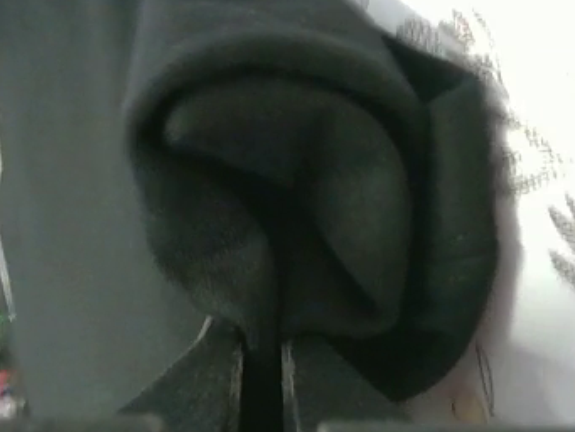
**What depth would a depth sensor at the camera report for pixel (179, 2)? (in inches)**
about 5.0 in

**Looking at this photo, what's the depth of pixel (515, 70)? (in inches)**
about 4.4 in

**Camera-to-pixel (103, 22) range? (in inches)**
about 8.5 in

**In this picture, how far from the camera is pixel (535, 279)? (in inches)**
about 4.4 in

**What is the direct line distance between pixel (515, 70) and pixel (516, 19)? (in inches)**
about 0.3 in

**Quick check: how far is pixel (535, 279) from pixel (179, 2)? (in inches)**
about 3.3 in

